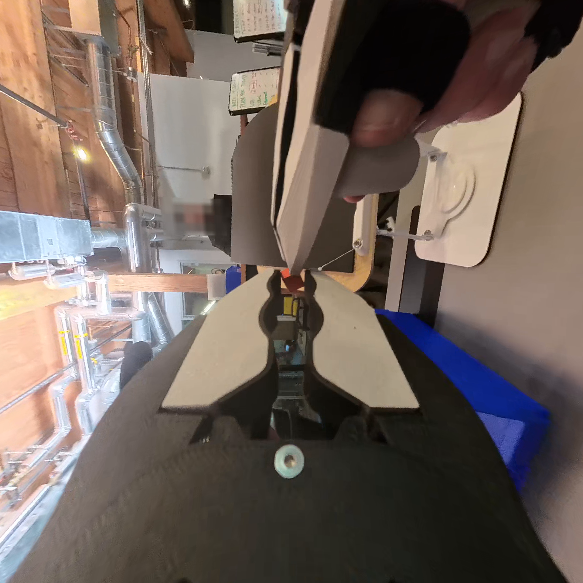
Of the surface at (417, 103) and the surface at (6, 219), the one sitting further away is the surface at (6, 219).
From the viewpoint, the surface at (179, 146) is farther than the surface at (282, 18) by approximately 2.85 metres.
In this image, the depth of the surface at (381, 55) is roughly 0.07 metres.
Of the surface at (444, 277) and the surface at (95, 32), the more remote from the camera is the surface at (95, 32).
